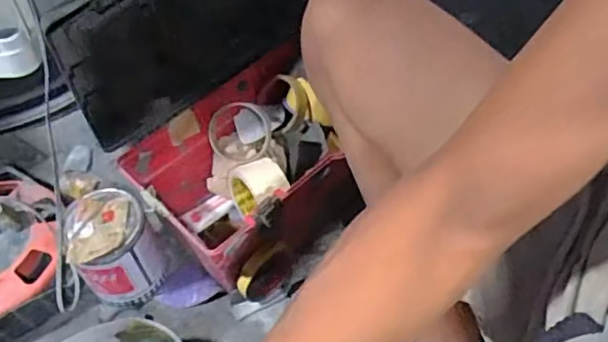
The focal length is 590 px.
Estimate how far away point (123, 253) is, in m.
0.705
